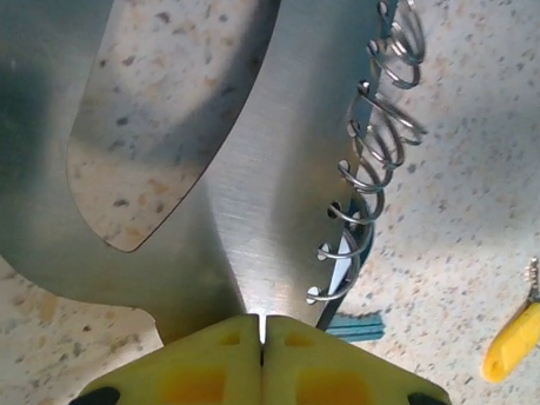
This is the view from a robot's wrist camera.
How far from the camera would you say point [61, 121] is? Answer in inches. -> 3.0 inches.
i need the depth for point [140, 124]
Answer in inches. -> 3.4 inches.
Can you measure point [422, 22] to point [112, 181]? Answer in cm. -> 10.1 centimetres.
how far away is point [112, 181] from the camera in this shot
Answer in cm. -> 8.7 centimetres.
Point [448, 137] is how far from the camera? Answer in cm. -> 15.3 centimetres.
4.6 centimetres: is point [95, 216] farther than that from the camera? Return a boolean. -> True
